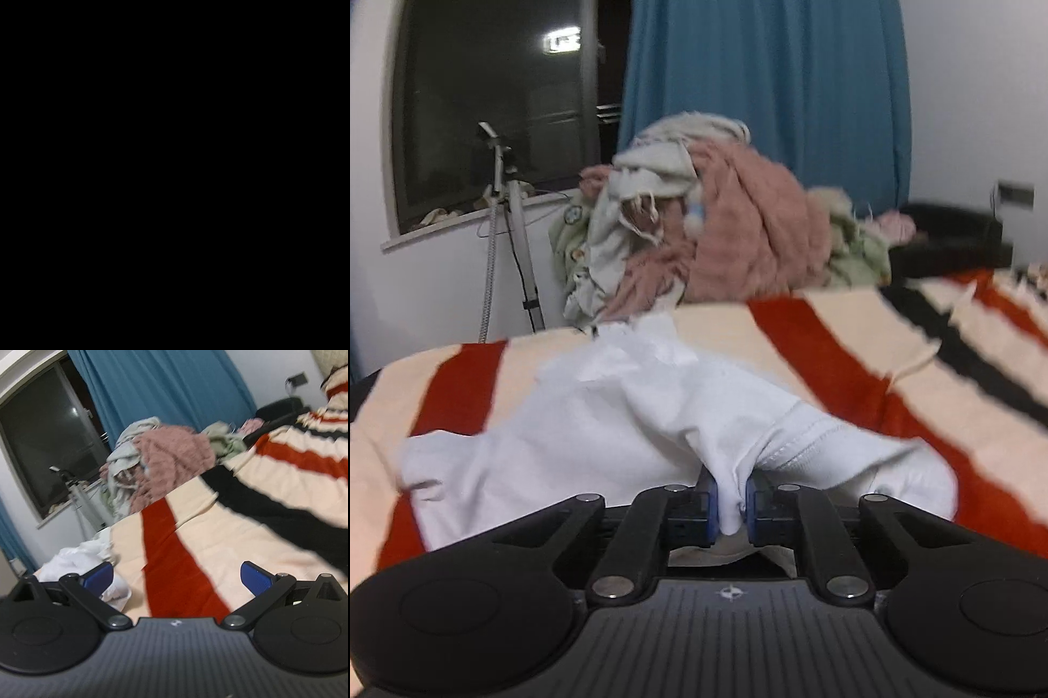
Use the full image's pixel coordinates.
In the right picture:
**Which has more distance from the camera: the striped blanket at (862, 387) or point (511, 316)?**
Point (511, 316)

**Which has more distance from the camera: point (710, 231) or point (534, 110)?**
Point (534, 110)

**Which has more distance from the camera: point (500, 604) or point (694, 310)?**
Point (694, 310)

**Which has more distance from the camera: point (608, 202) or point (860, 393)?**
Point (608, 202)

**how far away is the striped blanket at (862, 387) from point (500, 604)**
Approx. 0.37 meters

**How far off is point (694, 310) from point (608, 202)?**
Approx. 0.70 meters

